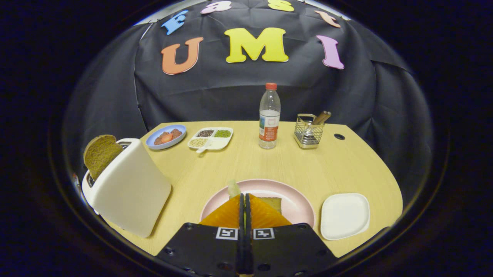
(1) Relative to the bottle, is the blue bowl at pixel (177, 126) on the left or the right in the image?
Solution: left
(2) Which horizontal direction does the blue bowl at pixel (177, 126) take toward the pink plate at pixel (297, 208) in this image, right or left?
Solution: right
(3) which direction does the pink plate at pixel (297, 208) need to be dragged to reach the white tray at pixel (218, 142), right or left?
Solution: left
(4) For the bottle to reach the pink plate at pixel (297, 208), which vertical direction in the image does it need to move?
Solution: down
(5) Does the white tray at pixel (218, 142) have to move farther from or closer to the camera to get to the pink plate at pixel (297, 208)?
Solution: closer
